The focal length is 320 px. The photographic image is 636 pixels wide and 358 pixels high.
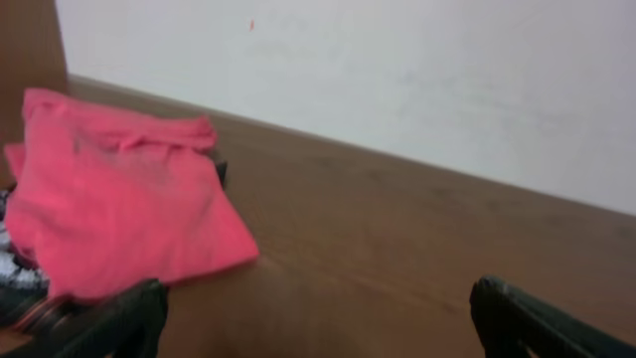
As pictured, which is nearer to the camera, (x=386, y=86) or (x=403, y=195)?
(x=403, y=195)

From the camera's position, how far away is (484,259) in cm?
40.5

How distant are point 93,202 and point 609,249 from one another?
0.674m

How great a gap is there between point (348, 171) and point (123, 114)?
31.7 centimetres

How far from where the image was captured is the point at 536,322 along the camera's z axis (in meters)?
0.069

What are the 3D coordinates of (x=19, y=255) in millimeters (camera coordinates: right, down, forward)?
(-219, 55, 232)

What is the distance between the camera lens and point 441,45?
0.517m

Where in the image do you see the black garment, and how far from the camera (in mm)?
(15, 268), 225 mm

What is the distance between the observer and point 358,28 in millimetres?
521

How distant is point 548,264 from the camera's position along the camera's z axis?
42.5 centimetres

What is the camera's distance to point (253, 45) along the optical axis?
554mm

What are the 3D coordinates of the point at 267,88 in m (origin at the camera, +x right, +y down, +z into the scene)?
(-0.096, -0.166, 0.586)

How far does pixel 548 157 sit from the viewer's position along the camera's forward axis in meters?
0.582

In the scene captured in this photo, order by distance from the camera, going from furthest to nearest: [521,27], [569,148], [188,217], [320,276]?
[569,148] → [521,27] → [320,276] → [188,217]

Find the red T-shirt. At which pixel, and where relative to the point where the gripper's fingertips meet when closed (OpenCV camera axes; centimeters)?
(120, 200), offset (-15.6, -1.7, 15.5)

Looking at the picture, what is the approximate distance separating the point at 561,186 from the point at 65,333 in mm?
743

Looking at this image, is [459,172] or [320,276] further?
[459,172]

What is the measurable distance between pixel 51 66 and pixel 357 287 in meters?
0.683

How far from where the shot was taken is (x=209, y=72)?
585mm
